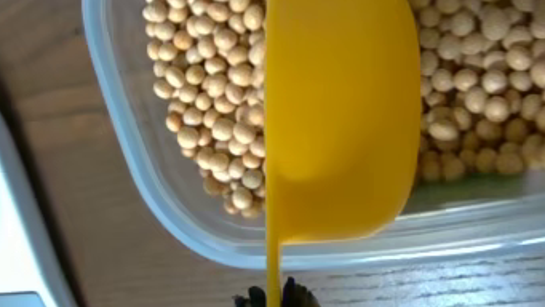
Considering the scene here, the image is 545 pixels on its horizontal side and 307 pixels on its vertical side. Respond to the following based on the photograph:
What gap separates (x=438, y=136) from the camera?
0.14m

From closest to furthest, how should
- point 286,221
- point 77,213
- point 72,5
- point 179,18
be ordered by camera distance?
point 286,221
point 179,18
point 72,5
point 77,213

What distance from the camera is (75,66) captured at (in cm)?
27.0

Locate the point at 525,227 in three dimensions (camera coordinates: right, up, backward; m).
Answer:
(0.058, -0.017, -0.120)

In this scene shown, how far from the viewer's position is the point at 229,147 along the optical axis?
168 mm

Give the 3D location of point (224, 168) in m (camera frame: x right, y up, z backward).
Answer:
(-0.016, -0.005, -0.168)

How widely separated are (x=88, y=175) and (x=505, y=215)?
0.742 feet

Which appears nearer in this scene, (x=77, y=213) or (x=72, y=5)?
(x=72, y=5)

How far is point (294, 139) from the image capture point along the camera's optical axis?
0.10 m

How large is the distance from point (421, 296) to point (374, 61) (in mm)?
141

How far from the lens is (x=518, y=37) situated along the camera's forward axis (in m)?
0.14

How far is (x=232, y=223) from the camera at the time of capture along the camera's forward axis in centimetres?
16.4

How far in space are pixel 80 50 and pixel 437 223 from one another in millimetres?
206

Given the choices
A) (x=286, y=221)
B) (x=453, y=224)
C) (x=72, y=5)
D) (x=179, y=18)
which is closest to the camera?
(x=286, y=221)

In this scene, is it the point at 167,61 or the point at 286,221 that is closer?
the point at 286,221

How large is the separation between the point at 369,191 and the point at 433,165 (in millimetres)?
53

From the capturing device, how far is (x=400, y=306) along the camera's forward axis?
8.58 inches

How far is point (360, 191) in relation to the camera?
0.10 metres

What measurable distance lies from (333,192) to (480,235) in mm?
48

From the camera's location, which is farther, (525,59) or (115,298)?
(115,298)

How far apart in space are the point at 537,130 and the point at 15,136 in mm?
282

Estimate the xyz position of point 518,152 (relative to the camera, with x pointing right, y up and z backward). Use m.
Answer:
(0.064, 0.000, -0.136)

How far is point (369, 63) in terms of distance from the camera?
0.10 meters
